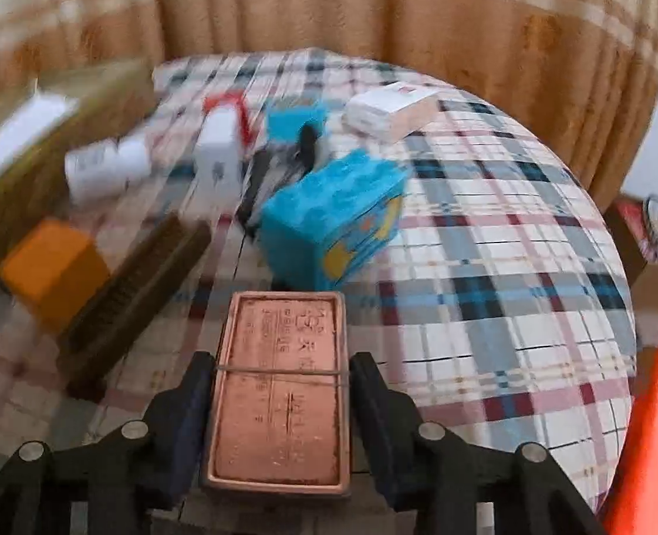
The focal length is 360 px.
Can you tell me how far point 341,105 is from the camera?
0.301 meters

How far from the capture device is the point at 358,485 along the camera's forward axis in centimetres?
9.7

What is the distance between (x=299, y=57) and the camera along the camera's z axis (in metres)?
0.389

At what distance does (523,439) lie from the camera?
10.4cm

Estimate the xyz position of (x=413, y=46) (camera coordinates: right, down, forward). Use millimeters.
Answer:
(136, -325, 453)

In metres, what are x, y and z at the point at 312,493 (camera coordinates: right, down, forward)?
(-0.002, 0.058, 0.079)

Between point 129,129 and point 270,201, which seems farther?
point 129,129

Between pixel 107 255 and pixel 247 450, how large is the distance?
14.1 cm

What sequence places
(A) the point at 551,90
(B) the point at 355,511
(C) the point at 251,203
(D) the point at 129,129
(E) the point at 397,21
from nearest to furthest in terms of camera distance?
(B) the point at 355,511 < (C) the point at 251,203 < (D) the point at 129,129 < (E) the point at 397,21 < (A) the point at 551,90

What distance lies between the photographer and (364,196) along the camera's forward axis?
147 millimetres

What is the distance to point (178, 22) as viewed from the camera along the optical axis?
42.4cm

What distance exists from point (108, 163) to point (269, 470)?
19.8cm

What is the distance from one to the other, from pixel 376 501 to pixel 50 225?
0.175 metres

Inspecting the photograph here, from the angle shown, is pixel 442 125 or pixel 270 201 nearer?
pixel 270 201

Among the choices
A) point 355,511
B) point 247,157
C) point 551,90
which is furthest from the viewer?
point 551,90

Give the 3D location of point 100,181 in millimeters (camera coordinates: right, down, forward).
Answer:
(-140, -55, 186)

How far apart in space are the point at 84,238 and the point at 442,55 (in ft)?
2.009

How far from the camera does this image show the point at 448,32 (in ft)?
1.602

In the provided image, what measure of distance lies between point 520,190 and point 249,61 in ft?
1.148

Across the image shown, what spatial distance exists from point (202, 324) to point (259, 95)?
10.46 inches

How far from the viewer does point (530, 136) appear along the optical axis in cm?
26.7

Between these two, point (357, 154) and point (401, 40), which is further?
point (401, 40)

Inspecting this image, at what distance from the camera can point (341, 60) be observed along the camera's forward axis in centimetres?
38.7
